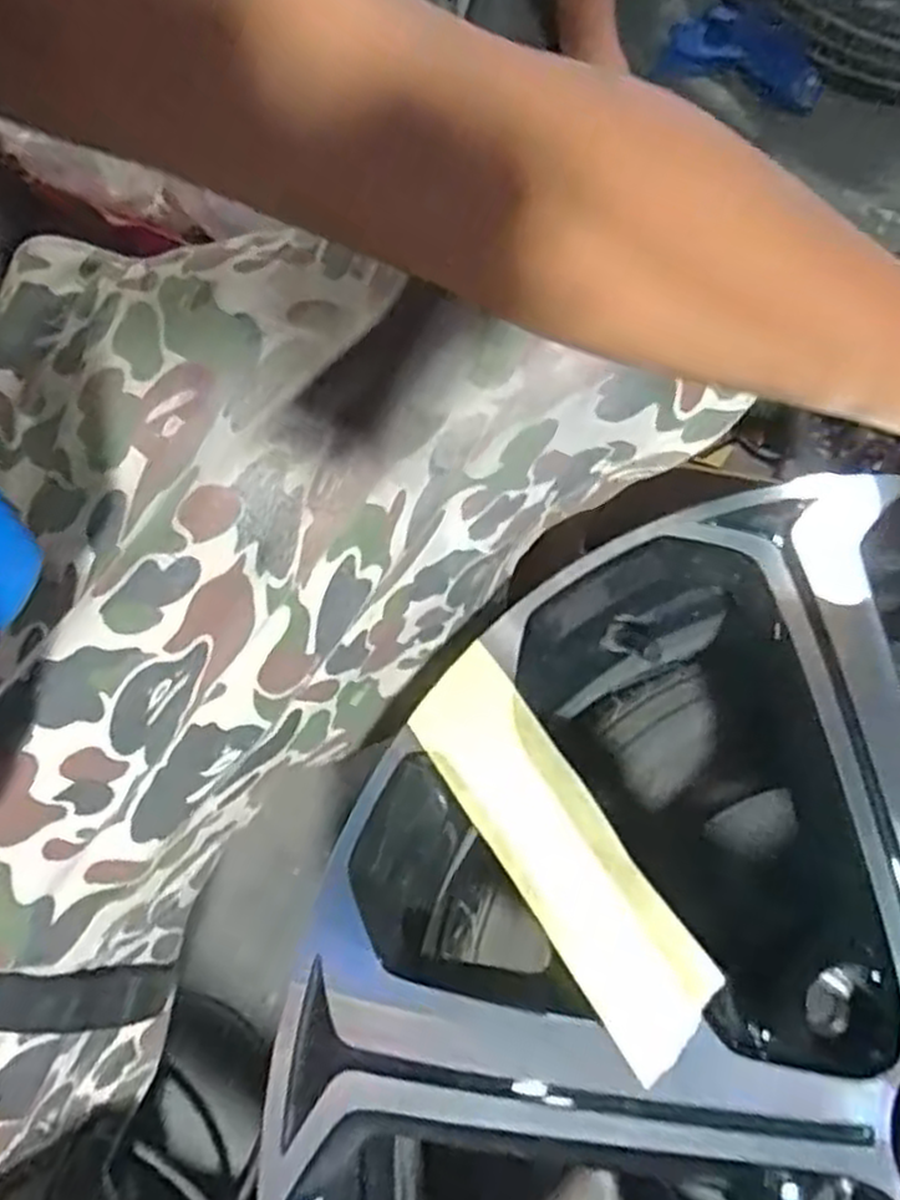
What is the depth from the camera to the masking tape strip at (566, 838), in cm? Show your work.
Edges: (445, 673), (690, 1042)
Physical size across the line of sight ~ 18.7 cm
Size in pixels = sqrt((690 - 445)**2 + (1042 - 673)**2) = 443 px
Focal length ~ 840 px
Depth = focal length * physical size / size in pixels = 840 * 18.7 / 443 = 35.5 cm
